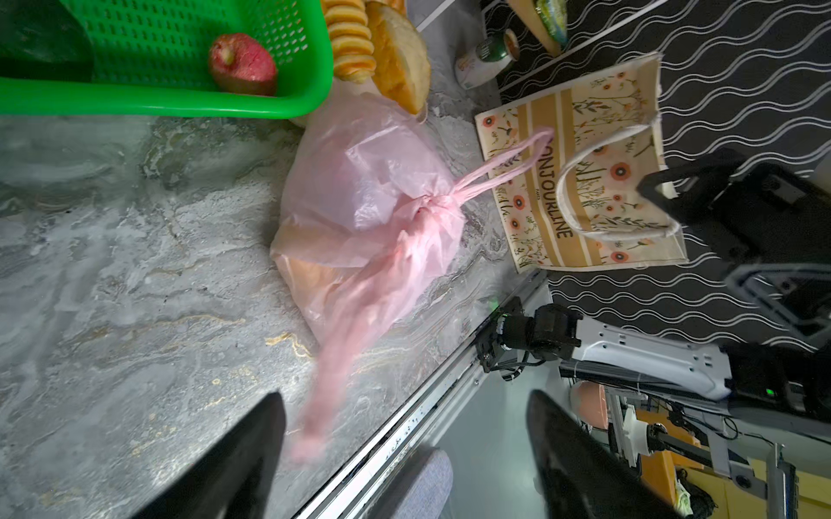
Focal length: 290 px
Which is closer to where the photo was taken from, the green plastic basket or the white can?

green plastic basket

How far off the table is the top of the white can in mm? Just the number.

116

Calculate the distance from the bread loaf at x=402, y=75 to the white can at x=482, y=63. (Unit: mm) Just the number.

223

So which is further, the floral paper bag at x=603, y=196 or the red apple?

floral paper bag

